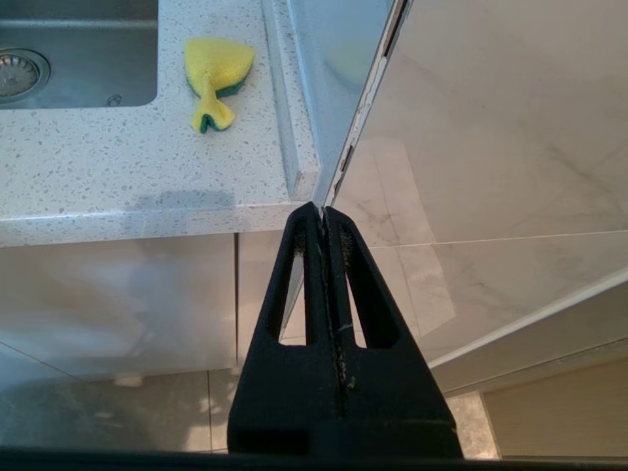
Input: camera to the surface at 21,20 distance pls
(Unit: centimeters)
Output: 67.1 cm
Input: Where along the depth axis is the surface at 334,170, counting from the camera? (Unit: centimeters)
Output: 25.8 cm
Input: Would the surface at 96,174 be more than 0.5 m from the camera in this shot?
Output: Nope
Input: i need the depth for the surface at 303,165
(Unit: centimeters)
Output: 28.9 cm
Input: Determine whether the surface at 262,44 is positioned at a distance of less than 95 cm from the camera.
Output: Yep
